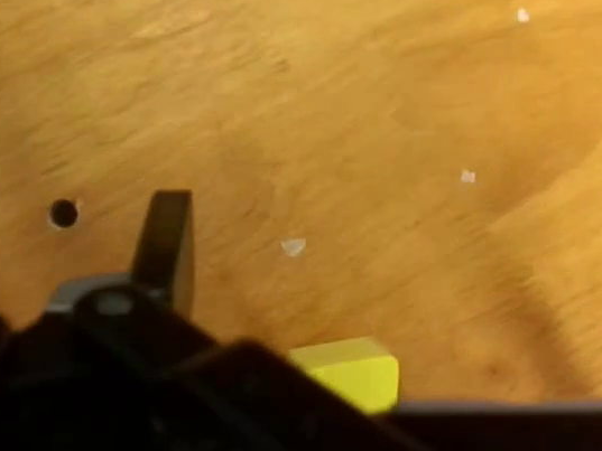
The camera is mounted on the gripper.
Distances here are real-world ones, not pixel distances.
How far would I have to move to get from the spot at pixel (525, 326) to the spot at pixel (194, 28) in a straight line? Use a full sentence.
The distance separating the spot at pixel (525, 326) and the spot at pixel (194, 28) is roughly 145 mm.
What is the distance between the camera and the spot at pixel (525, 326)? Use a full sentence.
The spot at pixel (525, 326) appears at a camera distance of 270 mm.
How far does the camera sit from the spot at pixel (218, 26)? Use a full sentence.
The camera's distance to the spot at pixel (218, 26) comes out to 267 mm.
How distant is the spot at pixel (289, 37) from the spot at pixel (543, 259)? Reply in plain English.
Straight-line distance, the spot at pixel (543, 259) to the spot at pixel (289, 37): 110 mm.
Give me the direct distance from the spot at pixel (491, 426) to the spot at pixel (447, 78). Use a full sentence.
The segment joining the spot at pixel (491, 426) and the spot at pixel (447, 78) has a length of 192 mm.
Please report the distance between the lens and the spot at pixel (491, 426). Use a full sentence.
Relative to the camera, the spot at pixel (491, 426) sits at a depth of 95 mm.
